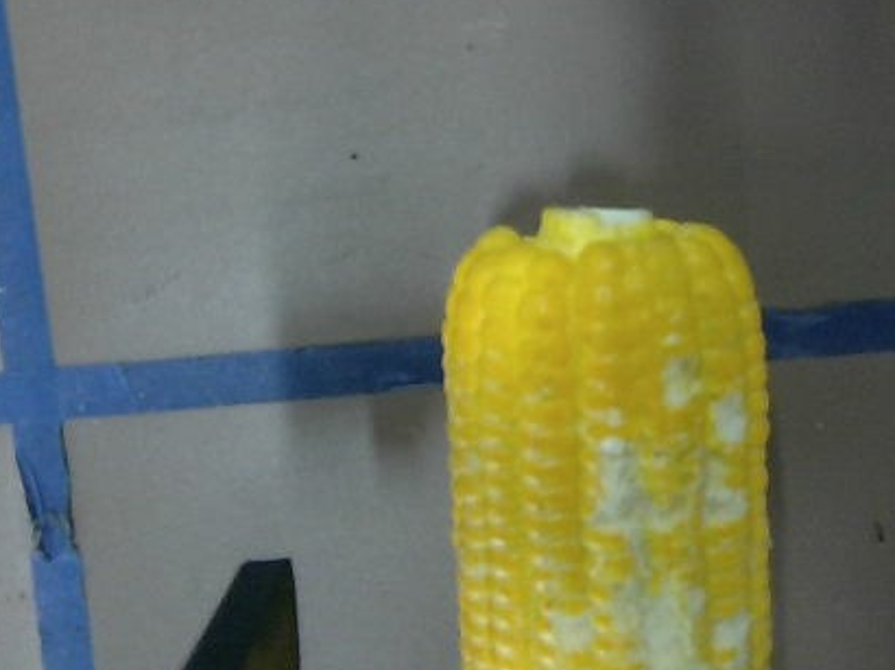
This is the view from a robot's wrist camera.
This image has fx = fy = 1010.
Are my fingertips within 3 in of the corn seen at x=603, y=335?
Yes
